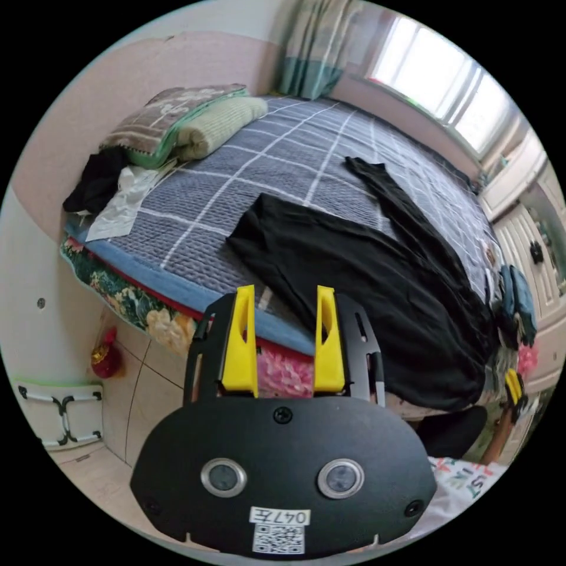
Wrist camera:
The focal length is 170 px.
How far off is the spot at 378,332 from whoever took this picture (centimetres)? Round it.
22

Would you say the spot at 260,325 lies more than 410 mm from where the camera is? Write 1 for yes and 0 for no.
0

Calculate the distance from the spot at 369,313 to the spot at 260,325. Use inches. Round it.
6

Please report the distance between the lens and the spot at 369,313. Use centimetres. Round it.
22

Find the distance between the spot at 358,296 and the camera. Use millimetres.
231

